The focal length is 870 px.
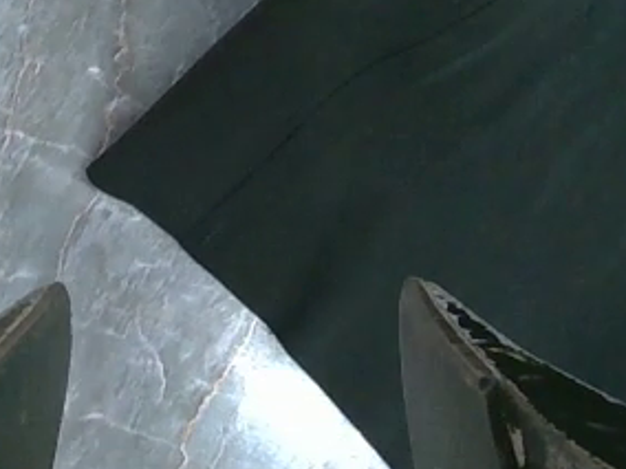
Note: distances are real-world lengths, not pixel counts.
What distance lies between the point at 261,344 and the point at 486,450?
0.124 meters

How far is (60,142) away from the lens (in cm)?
20.0

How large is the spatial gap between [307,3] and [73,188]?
71mm

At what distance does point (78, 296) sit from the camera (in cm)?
20.7

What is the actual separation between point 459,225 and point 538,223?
0.84 inches

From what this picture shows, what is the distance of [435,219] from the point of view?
0.221m

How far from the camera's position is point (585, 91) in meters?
0.222

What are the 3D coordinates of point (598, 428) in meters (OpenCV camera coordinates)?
(0.028, 0.019, 0.088)

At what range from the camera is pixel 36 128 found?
0.198 metres

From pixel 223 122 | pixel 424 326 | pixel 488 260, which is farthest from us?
pixel 488 260

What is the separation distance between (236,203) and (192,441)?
6.2 centimetres

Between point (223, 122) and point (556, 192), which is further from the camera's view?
point (556, 192)

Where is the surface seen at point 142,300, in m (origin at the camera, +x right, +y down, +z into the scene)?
(-0.042, 0.016, 0.211)

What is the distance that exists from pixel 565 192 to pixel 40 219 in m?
0.132

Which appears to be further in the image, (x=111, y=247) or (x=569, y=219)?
(x=569, y=219)

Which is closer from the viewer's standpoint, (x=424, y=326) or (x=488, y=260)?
(x=424, y=326)

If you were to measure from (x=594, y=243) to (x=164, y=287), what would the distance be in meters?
0.112

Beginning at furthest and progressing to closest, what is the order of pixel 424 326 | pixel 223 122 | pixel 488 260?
1. pixel 488 260
2. pixel 223 122
3. pixel 424 326

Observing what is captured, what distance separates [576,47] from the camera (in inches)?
8.61

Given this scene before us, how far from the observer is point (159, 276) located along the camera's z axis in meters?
0.210

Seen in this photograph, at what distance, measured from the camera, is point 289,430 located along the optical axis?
0.738 ft

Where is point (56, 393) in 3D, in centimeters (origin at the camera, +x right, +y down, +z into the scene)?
(-4.1, 2.5, 13.6)

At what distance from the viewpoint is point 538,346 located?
23.3 cm
